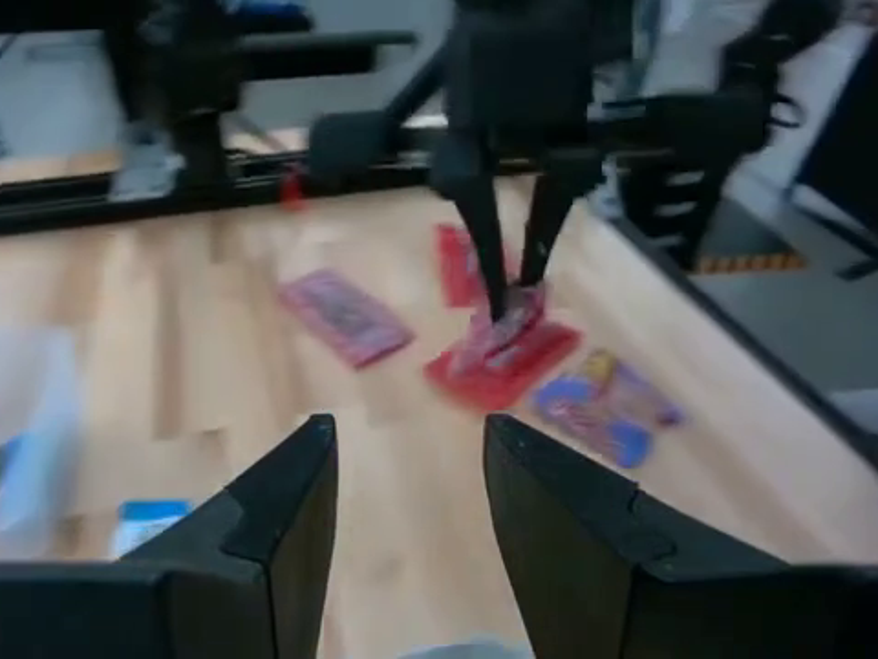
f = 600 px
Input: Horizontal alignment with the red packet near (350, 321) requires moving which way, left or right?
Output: That's left.
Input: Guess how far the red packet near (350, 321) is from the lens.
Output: That's 44.2 cm.
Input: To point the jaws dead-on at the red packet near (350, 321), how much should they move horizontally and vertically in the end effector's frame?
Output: The gripper should go 1.7 cm left and 8.6 cm down.
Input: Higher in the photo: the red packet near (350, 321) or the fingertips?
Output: The red packet near (350, 321) is higher in the photo.
